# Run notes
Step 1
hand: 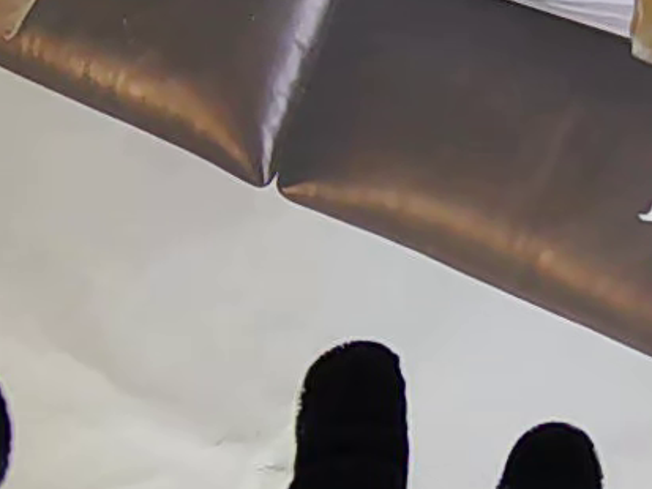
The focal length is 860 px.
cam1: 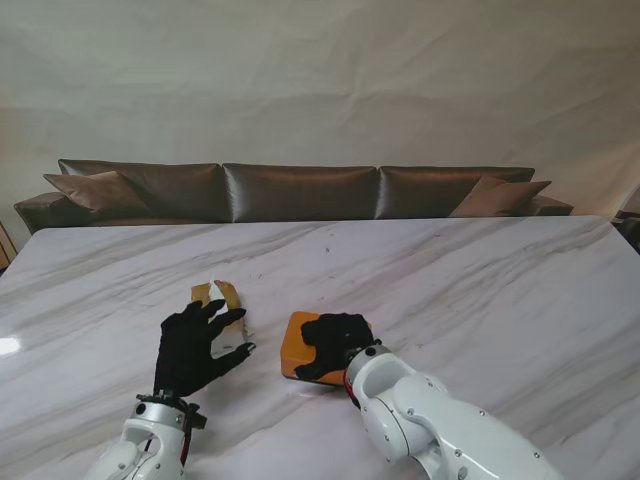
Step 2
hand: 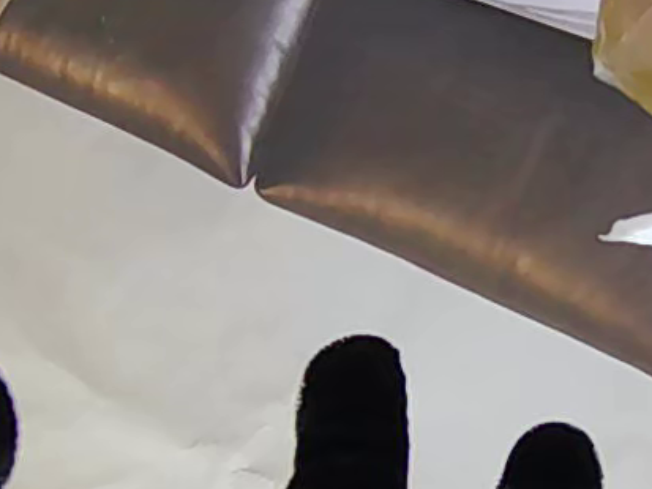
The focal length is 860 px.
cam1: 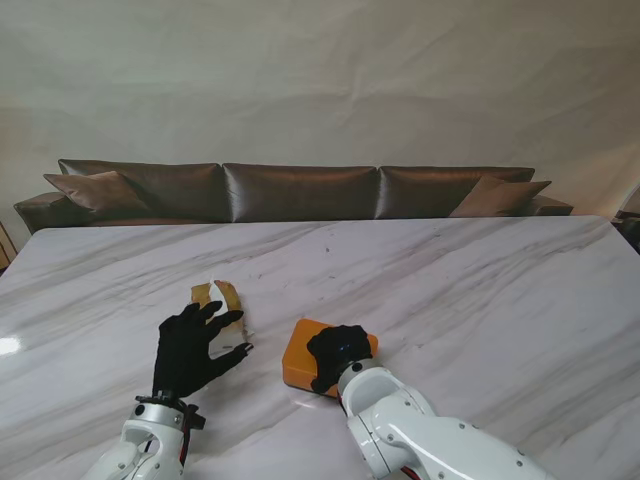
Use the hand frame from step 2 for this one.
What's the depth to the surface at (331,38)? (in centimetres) Roughly 64.9 cm
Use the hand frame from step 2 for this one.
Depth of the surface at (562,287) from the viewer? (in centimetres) Roughly 55.6 cm
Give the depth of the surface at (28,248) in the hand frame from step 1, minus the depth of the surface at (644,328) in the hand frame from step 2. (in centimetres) 22.6 cm
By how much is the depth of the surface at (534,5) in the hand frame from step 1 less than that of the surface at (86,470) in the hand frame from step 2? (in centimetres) 13.2 cm
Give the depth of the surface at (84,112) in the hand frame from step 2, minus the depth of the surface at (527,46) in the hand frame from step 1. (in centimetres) 14.8 cm
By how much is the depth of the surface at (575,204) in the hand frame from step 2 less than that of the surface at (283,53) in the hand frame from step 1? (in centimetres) 11.4 cm
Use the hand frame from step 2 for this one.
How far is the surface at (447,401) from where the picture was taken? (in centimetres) Roughly 58.7 cm
